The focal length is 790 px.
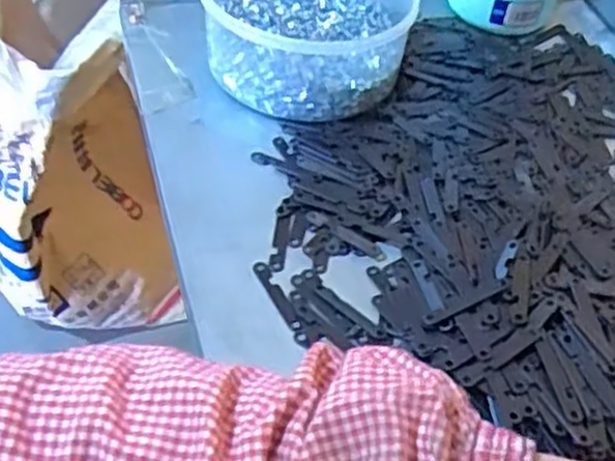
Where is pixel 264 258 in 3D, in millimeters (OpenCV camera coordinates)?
(-24, 16, 462)

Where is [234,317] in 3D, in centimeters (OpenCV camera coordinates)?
(-3.9, 4.8, 43.7)

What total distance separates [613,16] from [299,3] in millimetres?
275

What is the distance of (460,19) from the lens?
657 millimetres

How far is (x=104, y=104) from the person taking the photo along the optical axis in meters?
1.441

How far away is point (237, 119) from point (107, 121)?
3.186 ft

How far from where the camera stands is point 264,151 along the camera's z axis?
1.715 feet

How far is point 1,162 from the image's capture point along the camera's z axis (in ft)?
3.627

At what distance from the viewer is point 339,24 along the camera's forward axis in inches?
23.58

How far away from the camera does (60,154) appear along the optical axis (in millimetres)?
1290

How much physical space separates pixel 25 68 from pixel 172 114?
575 mm

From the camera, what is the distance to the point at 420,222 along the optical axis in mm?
480

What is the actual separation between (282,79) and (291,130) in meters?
0.036

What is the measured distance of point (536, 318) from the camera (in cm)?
41.5

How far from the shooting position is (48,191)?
4.189 feet

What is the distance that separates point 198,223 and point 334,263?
0.087 m

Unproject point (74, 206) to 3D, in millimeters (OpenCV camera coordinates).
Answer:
(-375, -38, 1313)

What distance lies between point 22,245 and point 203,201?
2.516ft
